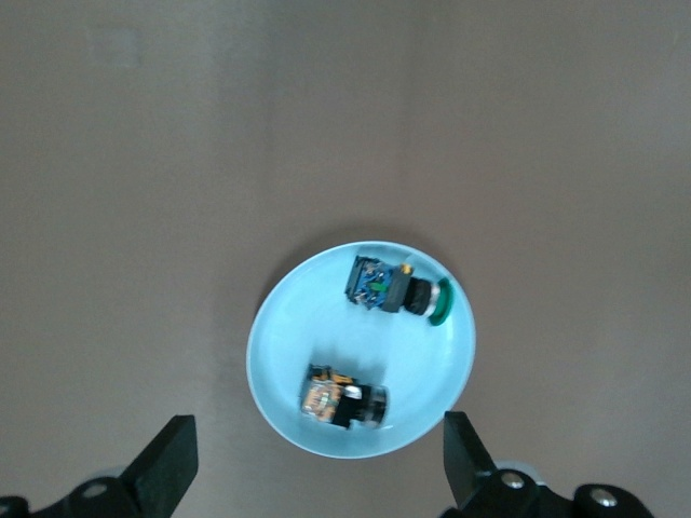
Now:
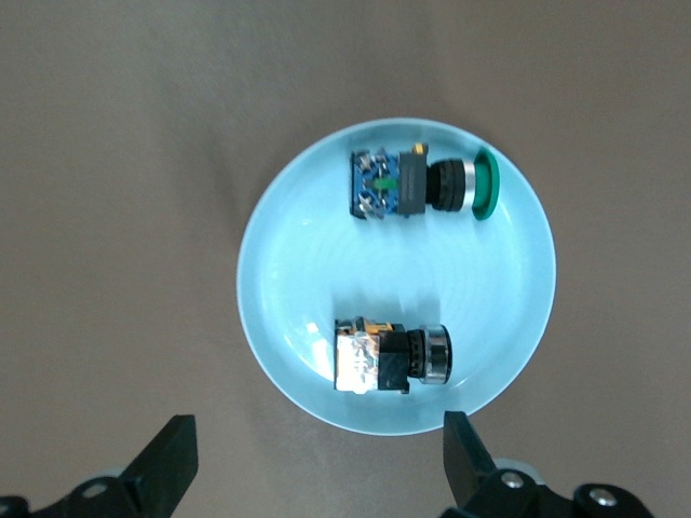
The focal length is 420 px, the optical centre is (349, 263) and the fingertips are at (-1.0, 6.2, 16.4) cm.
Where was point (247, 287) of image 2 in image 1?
[259, 326]
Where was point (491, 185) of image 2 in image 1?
[447, 305]
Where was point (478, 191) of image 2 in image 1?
[437, 307]
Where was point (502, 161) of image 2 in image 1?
[457, 289]
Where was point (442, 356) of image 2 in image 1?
[379, 409]
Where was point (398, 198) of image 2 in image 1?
[385, 299]
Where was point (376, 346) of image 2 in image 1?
[339, 393]
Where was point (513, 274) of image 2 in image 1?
[441, 362]
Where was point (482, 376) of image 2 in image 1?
[400, 426]
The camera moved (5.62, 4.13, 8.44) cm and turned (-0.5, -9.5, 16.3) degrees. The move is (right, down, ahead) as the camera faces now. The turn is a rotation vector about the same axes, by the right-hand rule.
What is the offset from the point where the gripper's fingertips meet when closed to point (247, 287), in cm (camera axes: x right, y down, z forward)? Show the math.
In image 1: (259, 326)
Lens distortion: small
With the camera's turn undone = (259, 326) rotated by (0.5, 9.5, -16.3) degrees = (349, 334)
Parallax in x = 349 − 247 = 102 px
Pixels from centre = 349 − 349 = 0 px
Depth = (focal length × move right − pixels from centre × move ahead) / parallax = (420 × 5.62 − 0 × 8.44) / 102 = (2360.4 − 0) / 102 = 2360.4 / 102 = 23.1 cm
Right of the camera = (x − centre x) × depth / focal length = (247 − 349) × 23.1 / 420 = -5.6 cm
Down from the camera = (y − centre y) × depth / focal length = (287 − 263) × 23.1 / 420 = 1.3 cm
Offset = (right, down, depth) − fingertips = (-5.6, 1.3, 23.1) − (-1.0, 6.2, 16.4) = (-4.6, -4.9, 6.7) cm
Would closing now pinch that exact spot? no
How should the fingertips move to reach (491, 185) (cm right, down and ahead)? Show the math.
In image 1: (447, 305)
Lens distortion: small
With the camera's turn undone = (447, 305) rotated by (0.5, 9.5, -16.3) degrees = (531, 263)
Parallax in y = 263 − 185 = 78 px
Pixels from centre = 263 − 263 = 0 px
Depth = (focal length × move down − pixels from centre × move ahead) / parallax = (420 × 4.13 − 0 × 8.44) / 78 = (1734.6 − 0) / 78 = 1734.6 / 78 = 22.2 cm
Right of the camera = (x − centre x) × depth / focal length = (491 − 349) × 22.2 / 420 = 7.5 cm
Down from the camera = (y − centre y) × depth / focal length = (185 − 263) × 22.2 / 420 = -4.1 cm
Offset = (right, down, depth) − fingertips = (7.5, -4.1, 22.2) − (-1.0, 6.2, 16.4) = (8.5, -10.3, 5.8) cm
Would closing now pinch that exact spot? no
